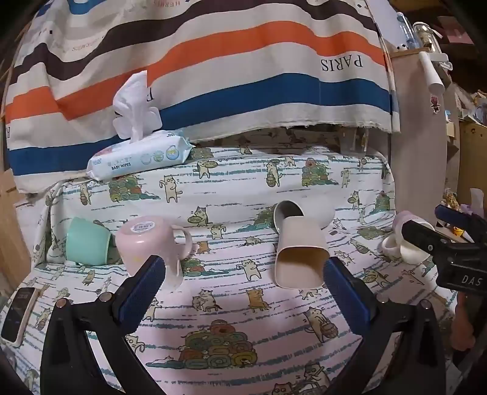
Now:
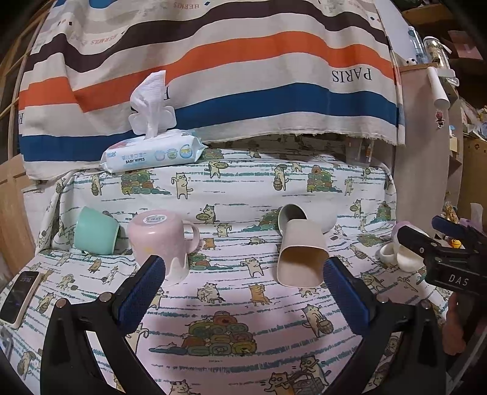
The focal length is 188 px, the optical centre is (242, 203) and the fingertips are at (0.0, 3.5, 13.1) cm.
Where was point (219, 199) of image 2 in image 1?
[211, 200]
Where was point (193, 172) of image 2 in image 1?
[181, 173]
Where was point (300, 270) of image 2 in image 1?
[300, 270]
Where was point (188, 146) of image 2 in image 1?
[174, 147]
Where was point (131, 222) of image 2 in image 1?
[119, 231]
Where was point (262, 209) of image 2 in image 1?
[256, 207]
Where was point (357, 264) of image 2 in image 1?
[359, 259]
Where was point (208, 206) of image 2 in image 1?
[199, 208]
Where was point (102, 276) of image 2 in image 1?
[96, 288]
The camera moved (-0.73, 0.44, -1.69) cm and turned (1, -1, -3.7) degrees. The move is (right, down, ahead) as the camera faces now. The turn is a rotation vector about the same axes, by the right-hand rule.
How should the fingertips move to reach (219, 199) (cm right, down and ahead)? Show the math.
Same point in image 1: (211, 200)
Lens distortion: small
Corrected for the turn = (211, 200) rotated by (-1, 1, 3.7) degrees = (215, 201)
Disparity in x = 215 − 219 = -4 px, too small to triangulate
Depth ≈ 35.9 cm
Right of the camera = (x − centre x) × depth ÷ focal length = (219 − 242) × 35.9 ÷ 188 = -4.4 cm
Down from the camera = (y − centre y) × depth ÷ focal length = (199 − 203) × 35.9 ÷ 188 = -0.8 cm
Offset = (right, down, depth) − fingertips = (-4.4, -0.8, 35.9) − (0.0, 3.5, 13.1) = (-4.4, -4.3, 22.8) cm
Would the fingertips close on that exact spot? no
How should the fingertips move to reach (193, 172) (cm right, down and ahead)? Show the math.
Same point in image 1: (181, 173)
Lens distortion: small
Corrected for the turn = (181, 173) rotated by (-1, 1, 3.7) degrees = (187, 173)
Disparity in x = 187 − 193 = -6 px, too small to triangulate
Depth ≈ 34.3 cm
Right of the camera ≈ -9.4 cm
Down from the camera ≈ -5.9 cm
Offset = (right, down, depth) − fingertips = (-9.4, -5.9, 34.3) − (0.0, 3.5, 13.1) = (-9.4, -9.4, 21.2) cm
Would the fingertips close on that exact spot? no
